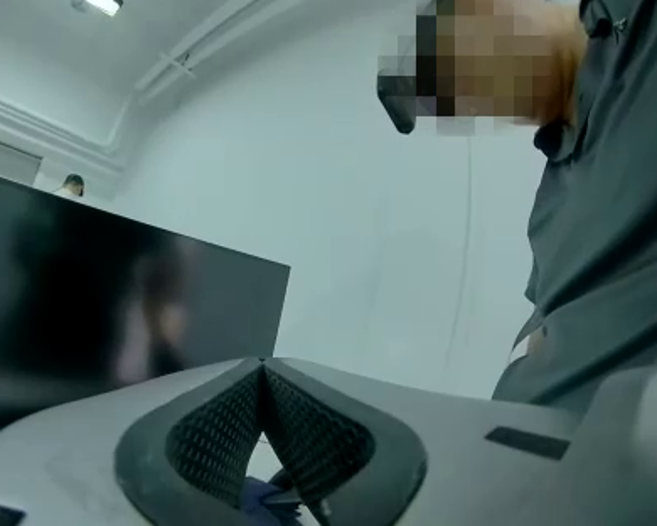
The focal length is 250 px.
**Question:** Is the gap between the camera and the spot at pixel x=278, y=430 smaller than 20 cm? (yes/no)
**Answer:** yes

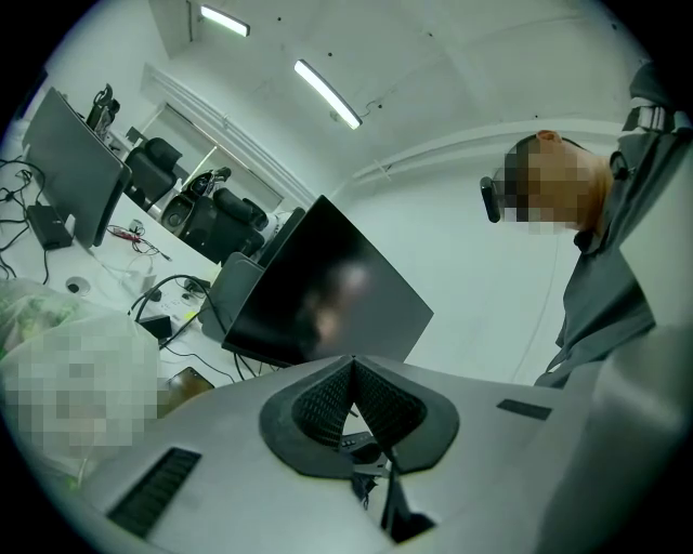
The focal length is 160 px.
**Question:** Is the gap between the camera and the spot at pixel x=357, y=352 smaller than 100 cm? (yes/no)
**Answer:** yes

